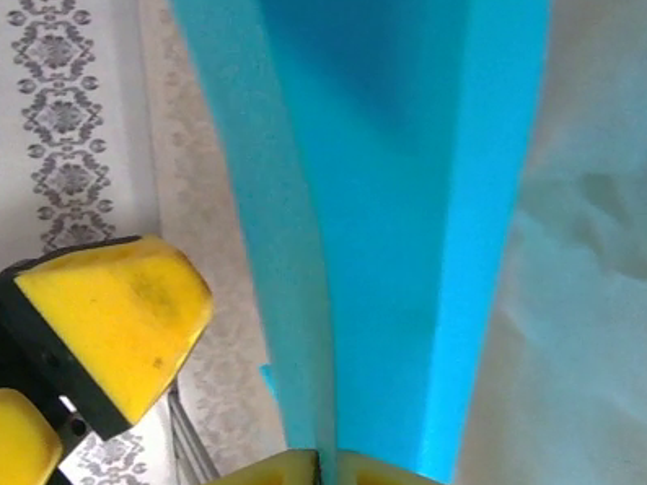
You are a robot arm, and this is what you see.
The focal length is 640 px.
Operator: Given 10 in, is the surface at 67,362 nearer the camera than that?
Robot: Yes
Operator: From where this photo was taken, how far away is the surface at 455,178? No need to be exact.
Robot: Approximately 6 in
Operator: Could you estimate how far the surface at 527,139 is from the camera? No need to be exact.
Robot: Approximately 6 in
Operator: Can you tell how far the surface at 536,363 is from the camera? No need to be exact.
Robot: Approximately 6 in
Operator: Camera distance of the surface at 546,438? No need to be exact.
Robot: Approximately 6 in
